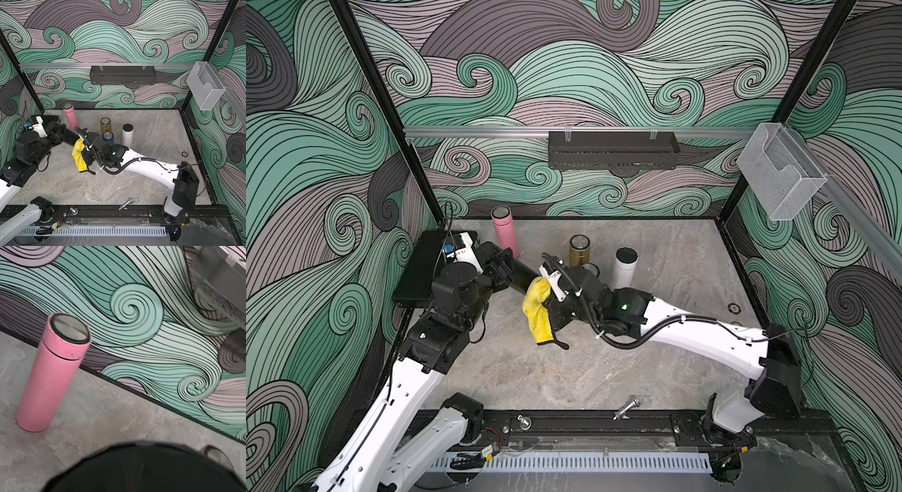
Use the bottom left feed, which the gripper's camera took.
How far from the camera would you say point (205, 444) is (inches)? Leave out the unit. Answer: 26.9
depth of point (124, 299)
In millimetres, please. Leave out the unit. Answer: 566
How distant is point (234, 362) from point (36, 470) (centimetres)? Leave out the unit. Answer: 55.6
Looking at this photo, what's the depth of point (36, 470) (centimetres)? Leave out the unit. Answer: 41.8
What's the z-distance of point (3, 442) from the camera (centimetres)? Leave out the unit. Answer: 42.4
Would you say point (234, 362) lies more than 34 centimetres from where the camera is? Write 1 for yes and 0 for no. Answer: 1
